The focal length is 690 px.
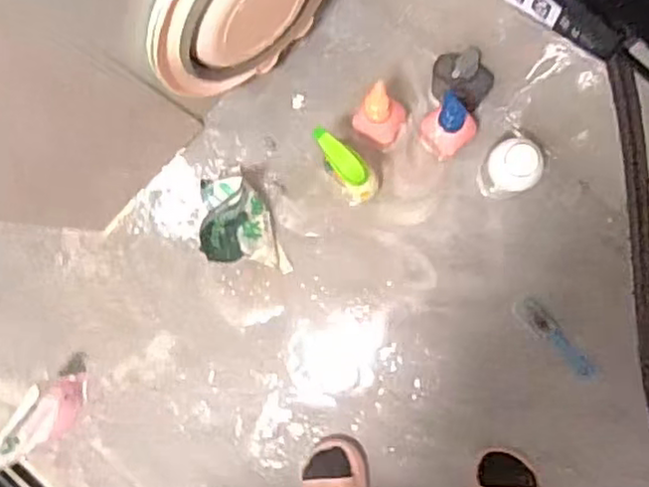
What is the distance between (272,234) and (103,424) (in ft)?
1.393

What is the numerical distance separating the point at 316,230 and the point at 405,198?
0.493 feet

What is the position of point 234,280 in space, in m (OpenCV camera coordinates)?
(-0.146, 0.060, 1.119)

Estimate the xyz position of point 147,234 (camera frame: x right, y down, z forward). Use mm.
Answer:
(-291, -16, 1136)

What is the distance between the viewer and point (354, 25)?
1.096 meters

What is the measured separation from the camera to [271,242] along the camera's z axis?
110.7 cm

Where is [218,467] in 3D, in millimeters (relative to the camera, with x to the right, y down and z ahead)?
(-174, 366, 1130)

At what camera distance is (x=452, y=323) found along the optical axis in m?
1.088

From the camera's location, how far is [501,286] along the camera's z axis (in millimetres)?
1079

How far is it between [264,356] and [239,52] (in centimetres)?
48.3

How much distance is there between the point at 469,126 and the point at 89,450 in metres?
0.799

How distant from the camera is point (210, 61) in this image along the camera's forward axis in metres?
0.873

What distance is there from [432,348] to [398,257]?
0.152 meters

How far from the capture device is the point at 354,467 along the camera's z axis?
105.5 centimetres

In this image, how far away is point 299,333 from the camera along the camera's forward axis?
1.113 meters

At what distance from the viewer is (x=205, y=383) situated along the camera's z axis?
3.719ft

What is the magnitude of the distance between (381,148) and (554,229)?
0.967ft

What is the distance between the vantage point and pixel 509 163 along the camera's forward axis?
0.952 metres
